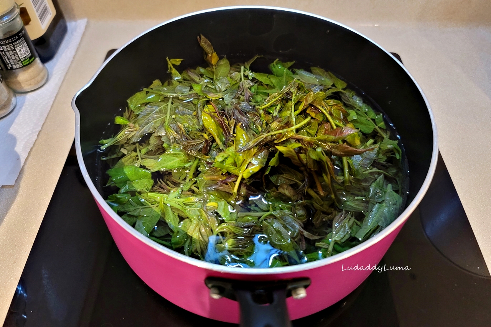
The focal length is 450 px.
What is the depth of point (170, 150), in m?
0.30
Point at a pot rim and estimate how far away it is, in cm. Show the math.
Location: (258, 270)
Edges: (79, 162), (427, 187)
Size in the image = √((427 - 79)² + (187 - 162)²) = 349 px
Real size ≈ 17.2 cm
Distance from the camera = focal length × real size / size in the image = 450 × 17.2 / 349 = 22.2 cm
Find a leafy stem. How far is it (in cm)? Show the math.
Location: (272, 133)
Edges: (238, 150), (310, 119)
Size in the image = √((310 - 238)² + (150 - 119)²) = 78 px
Real size ≈ 4.7 cm
Distance from the camera = focal length × real size / size in the image = 450 × 4.7 / 78 = 27.1 cm
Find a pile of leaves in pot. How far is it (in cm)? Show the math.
Location: (252, 163)
Edges: (100, 148), (402, 175)
Size in the image = √((402 - 100)² + (175 - 148)²) = 303 px
Real size ≈ 19.3 cm
Distance from the camera = focal length × real size / size in the image = 450 × 19.3 / 303 = 28.7 cm
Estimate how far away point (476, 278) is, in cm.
30.2
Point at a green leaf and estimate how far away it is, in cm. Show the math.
Location: (381, 214)
Edges: (358, 239), (398, 195)
Size in the image = √((398 - 358)² + (239 - 195)²) = 59 px
Real size ≈ 3.6 cm
Distance from the camera = focal length × real size / size in the image = 450 × 3.6 / 59 = 27.5 cm
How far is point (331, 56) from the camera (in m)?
0.37
